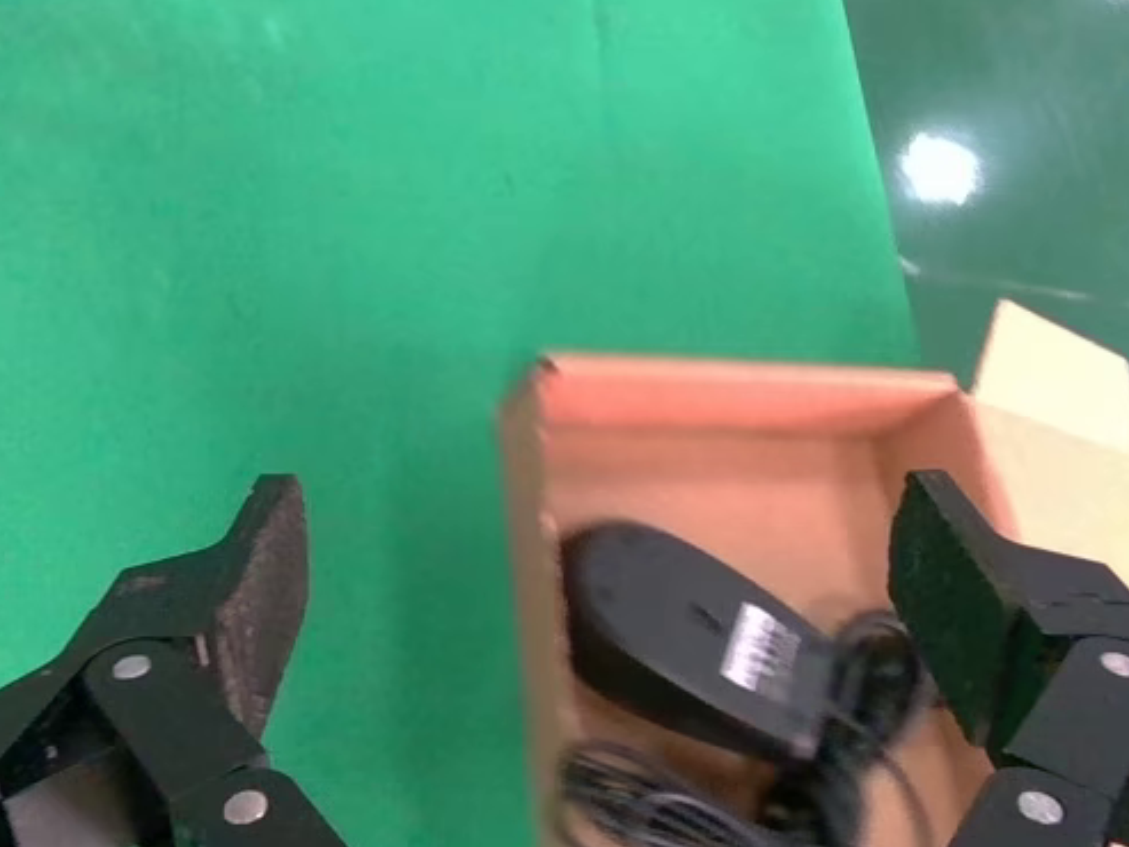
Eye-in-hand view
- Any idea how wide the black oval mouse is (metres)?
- Roughly 0.057 metres.
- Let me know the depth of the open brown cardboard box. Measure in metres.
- Roughly 0.323 metres.
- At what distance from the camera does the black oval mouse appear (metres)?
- Roughly 0.323 metres.
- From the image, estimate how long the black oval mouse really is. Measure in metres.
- Roughly 0.099 metres.
